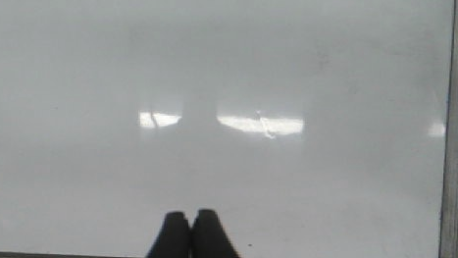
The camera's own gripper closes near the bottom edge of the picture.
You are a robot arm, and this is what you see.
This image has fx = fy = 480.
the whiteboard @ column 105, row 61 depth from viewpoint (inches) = 11.5
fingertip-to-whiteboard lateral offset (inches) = 2.1 to the left
